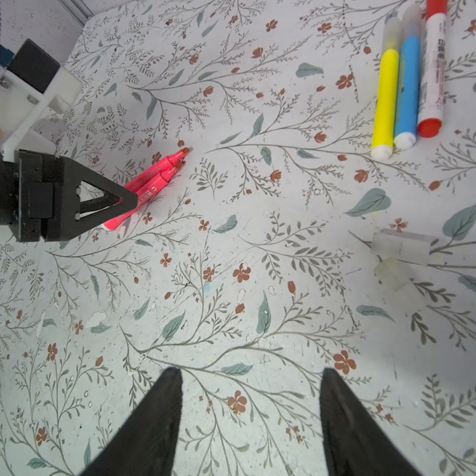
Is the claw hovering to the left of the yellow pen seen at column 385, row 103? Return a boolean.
True
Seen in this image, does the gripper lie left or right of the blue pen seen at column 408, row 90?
Left
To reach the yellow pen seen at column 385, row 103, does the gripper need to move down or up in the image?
Up
